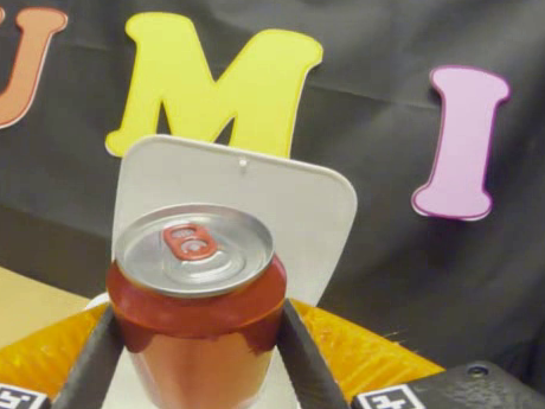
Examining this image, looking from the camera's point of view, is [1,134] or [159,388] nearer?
[159,388]

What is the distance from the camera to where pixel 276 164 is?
27.5 cm

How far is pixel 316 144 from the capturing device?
24.57 inches

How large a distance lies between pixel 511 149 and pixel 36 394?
74.6cm

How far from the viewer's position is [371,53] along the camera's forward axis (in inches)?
22.92

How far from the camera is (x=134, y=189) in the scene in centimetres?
28.5

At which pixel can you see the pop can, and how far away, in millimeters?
(196, 317), 110 millimeters

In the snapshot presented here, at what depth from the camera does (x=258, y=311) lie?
0.119 meters

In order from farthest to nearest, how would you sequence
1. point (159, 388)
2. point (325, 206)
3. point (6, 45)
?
point (6, 45) > point (325, 206) > point (159, 388)

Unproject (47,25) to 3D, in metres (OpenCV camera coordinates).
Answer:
(-0.423, -0.378, 0.547)

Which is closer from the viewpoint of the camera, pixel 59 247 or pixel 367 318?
pixel 59 247

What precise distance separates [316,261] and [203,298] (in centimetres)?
19.9

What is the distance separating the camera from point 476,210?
2.004 feet

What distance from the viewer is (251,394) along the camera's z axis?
15.3cm

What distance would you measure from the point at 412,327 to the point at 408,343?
0.050m

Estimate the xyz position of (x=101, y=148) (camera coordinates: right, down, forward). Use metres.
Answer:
(-0.308, -0.108, 0.624)

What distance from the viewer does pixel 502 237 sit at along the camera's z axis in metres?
0.657

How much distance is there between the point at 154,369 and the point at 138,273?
0.164 ft
